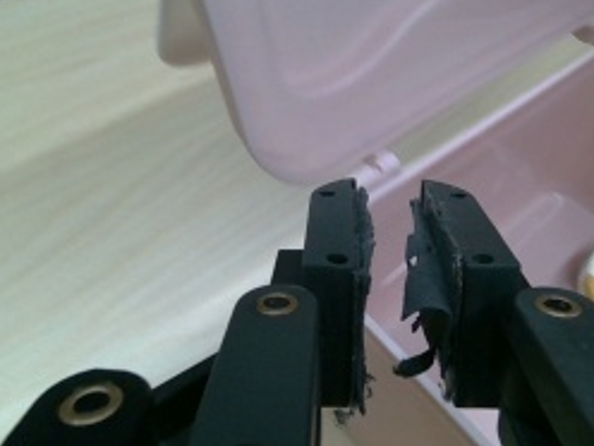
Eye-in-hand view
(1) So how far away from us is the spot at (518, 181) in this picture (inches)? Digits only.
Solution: 10.7
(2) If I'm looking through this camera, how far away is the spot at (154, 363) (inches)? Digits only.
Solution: 10.4
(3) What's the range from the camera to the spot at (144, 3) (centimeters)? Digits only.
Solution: 43.4
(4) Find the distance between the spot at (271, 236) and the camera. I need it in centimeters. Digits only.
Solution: 30.7
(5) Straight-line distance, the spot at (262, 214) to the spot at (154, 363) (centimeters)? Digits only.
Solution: 10.2
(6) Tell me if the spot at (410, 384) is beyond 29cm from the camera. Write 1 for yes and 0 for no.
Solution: 0
